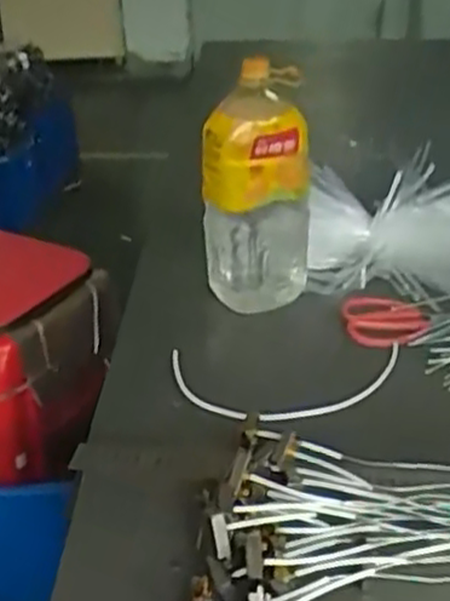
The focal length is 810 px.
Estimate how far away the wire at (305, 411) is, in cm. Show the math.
Edges: (171, 369), (396, 363)
Real span ≈ 24.2 cm
Span in the image = √((396 − 171)² + (369 − 363)²) = 225 px
Depth = focal length × real span ÷ span in the image = 810 × 24.2 ÷ 225 = 87.1 cm
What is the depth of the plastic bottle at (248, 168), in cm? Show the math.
Edges: (255, 56), (255, 313)
Real span ≈ 30.0 cm
Span in the image = 313 − 56 = 257 px
Depth = focal length × real span ÷ span in the image = 810 × 30.0 ÷ 257 = 94.6 cm
